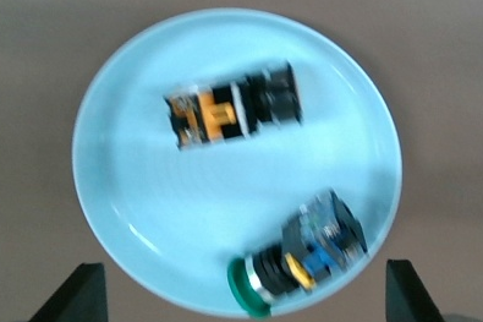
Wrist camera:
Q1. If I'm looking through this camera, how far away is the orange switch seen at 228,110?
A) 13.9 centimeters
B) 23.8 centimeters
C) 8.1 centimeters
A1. B)

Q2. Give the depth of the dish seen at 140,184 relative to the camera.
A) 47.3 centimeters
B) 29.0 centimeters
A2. B)

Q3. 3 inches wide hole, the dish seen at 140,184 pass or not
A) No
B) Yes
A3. A)

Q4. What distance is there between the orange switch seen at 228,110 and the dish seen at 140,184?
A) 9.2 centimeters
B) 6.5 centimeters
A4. A)

